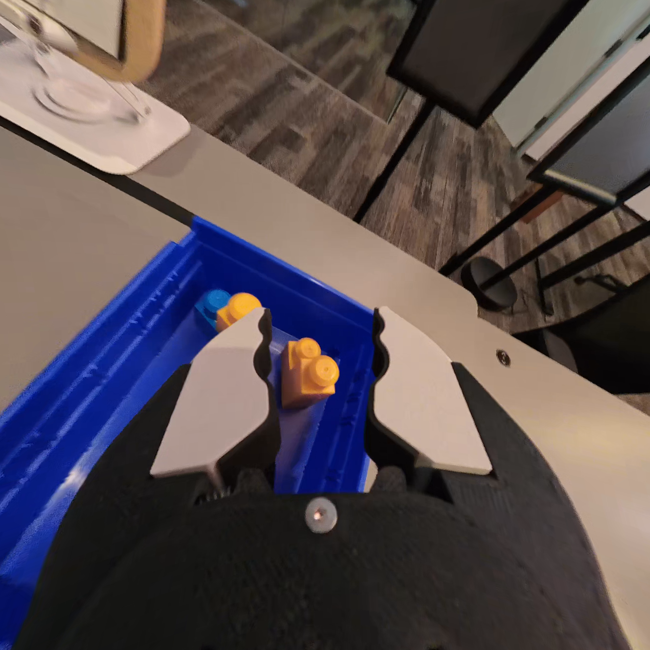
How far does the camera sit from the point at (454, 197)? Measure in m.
around 2.149m
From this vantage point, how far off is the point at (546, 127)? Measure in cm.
around 285.2cm
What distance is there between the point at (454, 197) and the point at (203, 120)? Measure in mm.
around 1809mm
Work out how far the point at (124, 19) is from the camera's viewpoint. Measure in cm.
around 21.3cm
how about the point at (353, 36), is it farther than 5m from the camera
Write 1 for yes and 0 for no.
0
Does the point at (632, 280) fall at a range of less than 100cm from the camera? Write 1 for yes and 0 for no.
0
